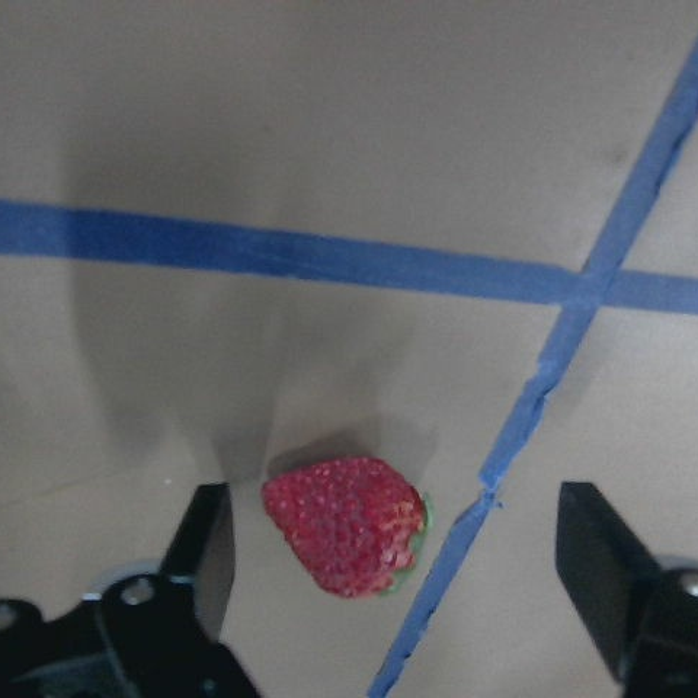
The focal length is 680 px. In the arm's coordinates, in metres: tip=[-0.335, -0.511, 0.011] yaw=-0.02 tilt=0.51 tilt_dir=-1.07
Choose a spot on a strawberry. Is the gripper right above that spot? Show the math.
Strawberry: at (349, 515)
Spot straight below the gripper: (394, 511)
Gap right in the image ≈ -0.012 m
Gap up in the image ≈ 0.009 m
Image right, in the arm's axes = (cos(yaw), sin(yaw)) = (cos(-0.02), sin(-0.02)) = (1.000, -0.020)
Image up, in the arm's axes = (-sin(yaw), cos(yaw)) = (0.020, 1.000)
Move = gap right × image right + gap up × image up = -0.012 × (1.000, -0.020) + 0.009 × (0.020, 1.000) = (-0.012, 0.009) m
Goal = tip + move = (-0.335, -0.511) + (-0.012, 0.009) = (-0.347, -0.502) m
Length of the move = √((-0.012)² + 0.009²) = 0.015 m
Lined up (within 0.02 m)? 0.015 < 0.02, so yes
